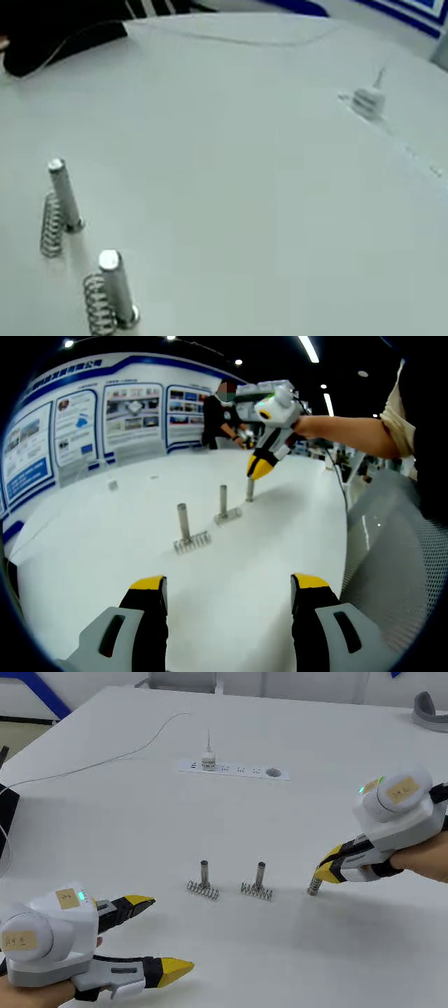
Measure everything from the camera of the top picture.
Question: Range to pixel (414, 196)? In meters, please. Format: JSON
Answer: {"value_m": 0.318}

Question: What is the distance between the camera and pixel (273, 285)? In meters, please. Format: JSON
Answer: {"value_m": 0.216}

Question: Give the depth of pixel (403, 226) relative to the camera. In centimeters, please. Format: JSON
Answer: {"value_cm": 28.0}

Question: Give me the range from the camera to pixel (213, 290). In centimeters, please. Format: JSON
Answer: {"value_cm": 20.8}

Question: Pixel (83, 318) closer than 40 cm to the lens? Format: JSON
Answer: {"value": true}

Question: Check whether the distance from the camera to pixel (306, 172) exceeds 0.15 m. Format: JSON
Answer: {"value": true}

